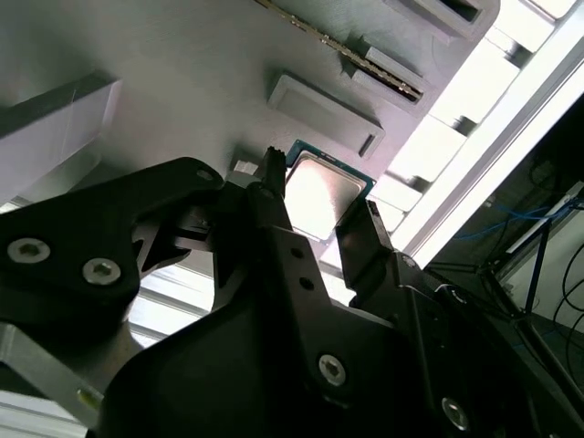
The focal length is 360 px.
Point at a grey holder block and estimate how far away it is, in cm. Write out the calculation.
Pixel: (298, 100)
Endpoints: (275, 87), (378, 145)
Apparent size = √((378 − 275)² + (145 − 87)²) = 118 px
True size ≈ 5.8 cm
Depth = focal length × true size ÷ apparent size = 360 × 5.8 ÷ 118 = 17.7 cm
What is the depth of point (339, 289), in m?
0.26
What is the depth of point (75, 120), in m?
0.15
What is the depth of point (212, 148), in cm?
19.4
